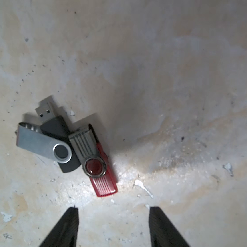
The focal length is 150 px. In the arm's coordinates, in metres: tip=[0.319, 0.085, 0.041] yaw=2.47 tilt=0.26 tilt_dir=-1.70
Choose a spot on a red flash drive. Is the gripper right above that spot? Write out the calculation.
Red flash drive: pixel (104, 183)
Where the gripper would land: (111, 190)
Error right in the image ≈ -0.006 m
Error up in the image ≈ 0.006 m
Image right, in the arm's axes = (cos(yaw), sin(yaw)) = (cos(2.47), sin(2.47)) = (-0.783, 0.622)
Image up, in the arm's axes = (-sin(yaw), cos(yaw)) = (-0.622, -0.783)
Move = error right × image right + error up × image up = -0.006 × (-0.783, 0.622) + 0.006 × (-0.622, -0.783) = (0.001, -0.008) m
Target = tip + move = (0.319, 0.085) + (0.001, -0.008) = (0.320, 0.077) m
Length of the move = √(0.001² + (-0.008)²) = 0.008 m
Lined up (within 0.02 m)? 0.008 < 0.02, so yes
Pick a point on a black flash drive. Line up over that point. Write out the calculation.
Black flash drive: pixel (55, 128)
Where the gripper would land: (111, 190)
Error right in the image ≈ -0.043 m
Error up in the image ≈ 0.046 m
Image right, in the arm's axes = (cos(yaw), sin(yaw)) = (cos(2.47), sin(2.47)) = (-0.783, 0.622)
Image up, in the arm's axes = (-sin(yaw), cos(yaw)) = (-0.622, -0.783)
Move = error right × image right + error up × image up = -0.043 × (-0.783, 0.622) + 0.046 × (-0.622, -0.783) = (0.005, -0.063) m
Target = tip + move = (0.319, 0.085) + (0.005, -0.063) = (0.324, 0.022) m
Length of the move = √(0.005² + (-0.063)²) = 0.063 m
Already lined up (within 0.02 m)? 0.063 ≥ 0.02, so no
